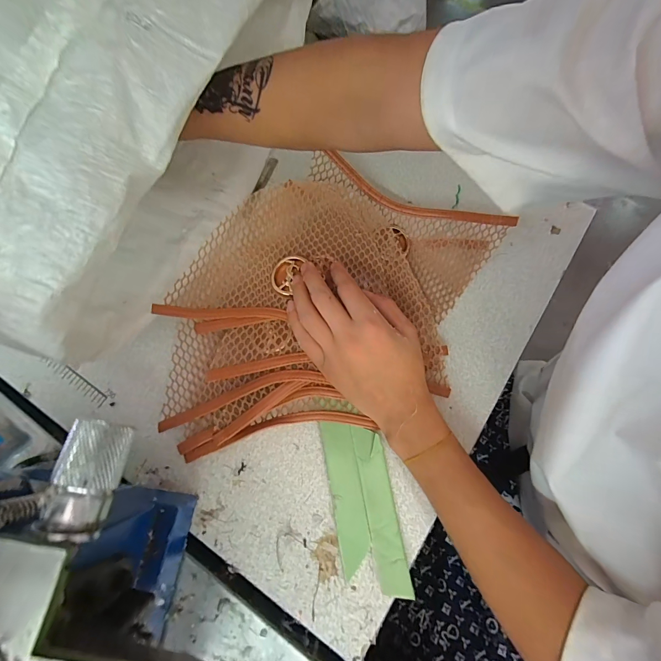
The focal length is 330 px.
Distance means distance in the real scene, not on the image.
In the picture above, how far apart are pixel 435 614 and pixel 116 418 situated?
1.398ft

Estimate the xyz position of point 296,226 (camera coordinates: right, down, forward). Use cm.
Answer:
(-3.5, -10.8, 33.9)

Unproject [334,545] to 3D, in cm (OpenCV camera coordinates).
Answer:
(0.4, 19.0, 28.9)

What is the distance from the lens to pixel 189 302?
1.049ft

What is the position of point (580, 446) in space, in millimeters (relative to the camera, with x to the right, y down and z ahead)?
(189, 88, 247)

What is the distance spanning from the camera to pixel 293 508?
0.979 feet

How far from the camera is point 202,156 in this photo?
382 mm

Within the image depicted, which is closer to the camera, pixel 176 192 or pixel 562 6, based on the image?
pixel 562 6

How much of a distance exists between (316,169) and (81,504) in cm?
33.8

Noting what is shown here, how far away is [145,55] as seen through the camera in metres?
0.240

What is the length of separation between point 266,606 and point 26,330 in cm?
28.5

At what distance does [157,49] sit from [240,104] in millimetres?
64

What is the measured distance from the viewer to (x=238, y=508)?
29.7cm

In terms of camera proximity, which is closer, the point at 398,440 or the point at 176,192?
the point at 398,440

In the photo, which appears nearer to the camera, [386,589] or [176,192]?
[386,589]

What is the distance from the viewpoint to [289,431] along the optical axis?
31.5cm

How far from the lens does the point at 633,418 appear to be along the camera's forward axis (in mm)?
225

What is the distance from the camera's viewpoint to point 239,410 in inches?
11.99

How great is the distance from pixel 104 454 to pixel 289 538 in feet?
0.701

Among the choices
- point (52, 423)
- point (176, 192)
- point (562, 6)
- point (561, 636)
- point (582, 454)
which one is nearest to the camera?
point (562, 6)

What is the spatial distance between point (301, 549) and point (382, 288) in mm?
253

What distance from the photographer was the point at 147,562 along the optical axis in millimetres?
237

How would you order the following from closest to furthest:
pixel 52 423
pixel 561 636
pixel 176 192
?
pixel 561 636 → pixel 52 423 → pixel 176 192
